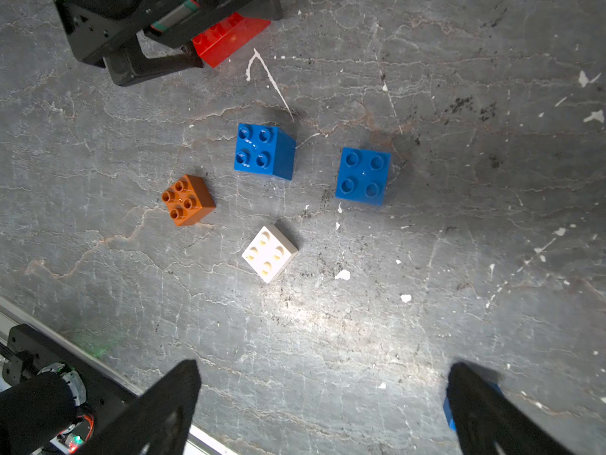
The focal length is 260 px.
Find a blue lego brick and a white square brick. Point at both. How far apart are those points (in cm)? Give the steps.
Blue lego brick: at (265, 146), depth ≈ 18.1 cm
White square brick: at (270, 251), depth ≈ 20.4 cm
Difference across the image ≈ 7.2 cm
Depth difference = 20.4 - 18.1 = 2.3 cm
Total distance = √(difference across the image² + depth difference²) = √(7.2² + 2.3²) = 7.6 cm
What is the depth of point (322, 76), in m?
0.206
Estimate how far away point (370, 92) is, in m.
0.198
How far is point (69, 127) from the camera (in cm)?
26.6
